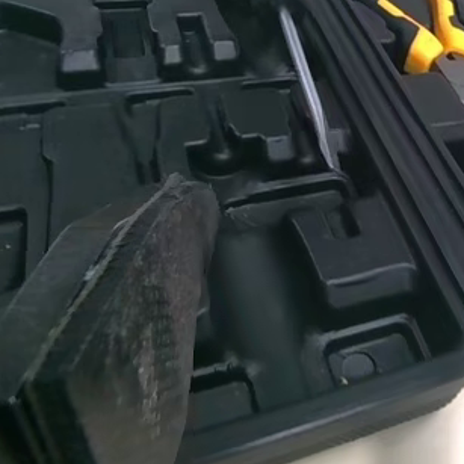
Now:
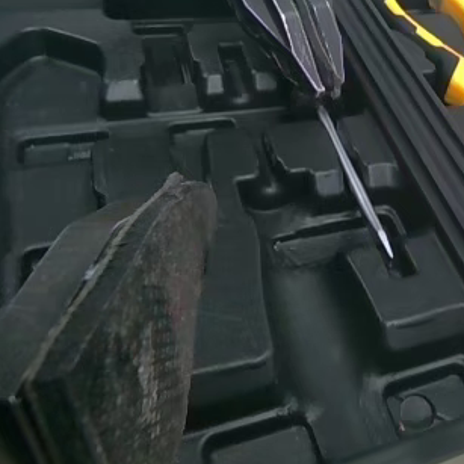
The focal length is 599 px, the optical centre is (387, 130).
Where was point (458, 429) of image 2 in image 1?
[392, 378]
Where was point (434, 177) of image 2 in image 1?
[384, 143]
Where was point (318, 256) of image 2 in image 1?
[266, 219]
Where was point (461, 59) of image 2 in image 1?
[421, 29]
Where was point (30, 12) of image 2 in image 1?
out of view
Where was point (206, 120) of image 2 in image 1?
[164, 90]
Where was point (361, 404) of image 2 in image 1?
[302, 360]
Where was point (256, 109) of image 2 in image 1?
[214, 79]
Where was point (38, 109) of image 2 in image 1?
out of view
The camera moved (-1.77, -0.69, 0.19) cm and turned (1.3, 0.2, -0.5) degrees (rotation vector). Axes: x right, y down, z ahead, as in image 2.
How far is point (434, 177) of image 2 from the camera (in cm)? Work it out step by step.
In image 1: (384, 143)
Lens distortion: small
With the camera's turn undone = (384, 143) rotated by (-1.3, -0.2, 0.5) degrees = (382, 157)
Parallax in x = 382 − 434 = -52 px
Pixels from centre = 382 − 387 = -5 px
Depth = (focal length × move right − pixels from centre × move ahead) / parallax = (599 × (-1.77) − (-5) × 0.19) / (-52) = (-1060.23 − (-0.95)) / (-52) = -1059.28 / (-52) = 20.4 cm
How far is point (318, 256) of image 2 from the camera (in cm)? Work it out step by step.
In image 1: (266, 219)
Lens distortion: small
With the camera's turn undone = (266, 219) rotated by (-1.3, -0.2, 0.5) degrees = (263, 232)
Parallax in x = 263 − 318 = -55 px
Pixels from centre = 263 − 387 = -124 px
Depth = (focal length × move right − pixels from centre × move ahead) / parallax = (599 × (-1.77) − (-124) × 0.19) / (-55) = (-1060.23 − (-23.56)) / (-55) = -1036.67 / (-55) = 18.8 cm
